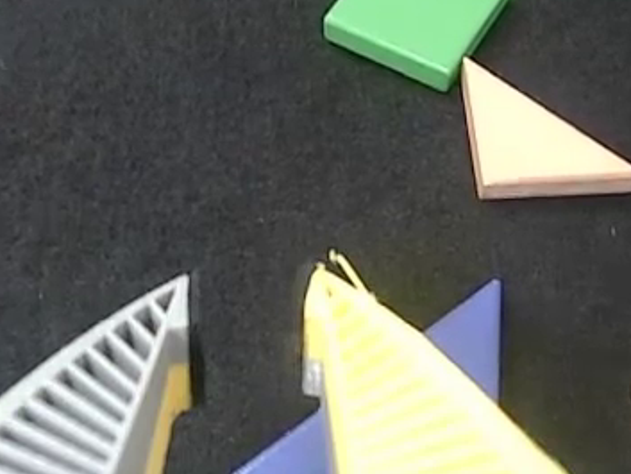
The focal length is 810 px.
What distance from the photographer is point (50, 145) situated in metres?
0.20

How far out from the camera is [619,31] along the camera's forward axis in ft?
0.67

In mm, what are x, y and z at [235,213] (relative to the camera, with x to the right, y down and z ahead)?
(-19, -5, 187)

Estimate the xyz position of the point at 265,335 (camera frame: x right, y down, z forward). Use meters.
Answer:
(-0.011, 0.021, 0.175)

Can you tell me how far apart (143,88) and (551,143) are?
99 mm

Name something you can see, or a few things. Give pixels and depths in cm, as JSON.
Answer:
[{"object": "green square", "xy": [419, 11], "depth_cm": 20.1}, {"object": "tan triangle", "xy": [546, 152], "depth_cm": 18.4}, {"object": "violet-blue triangle", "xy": [469, 340], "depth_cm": 16.2}]

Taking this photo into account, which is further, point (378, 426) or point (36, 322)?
point (36, 322)

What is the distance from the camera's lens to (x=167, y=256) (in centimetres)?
18.3

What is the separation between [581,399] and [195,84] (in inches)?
4.45

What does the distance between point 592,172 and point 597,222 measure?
11 mm

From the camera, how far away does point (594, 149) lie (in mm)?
184

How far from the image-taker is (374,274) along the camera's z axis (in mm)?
180

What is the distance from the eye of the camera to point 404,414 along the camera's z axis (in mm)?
105

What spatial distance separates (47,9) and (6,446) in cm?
15.9

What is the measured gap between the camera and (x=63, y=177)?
192 millimetres

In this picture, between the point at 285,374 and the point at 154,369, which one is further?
the point at 285,374

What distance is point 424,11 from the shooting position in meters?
0.20

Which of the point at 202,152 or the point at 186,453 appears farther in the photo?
the point at 202,152
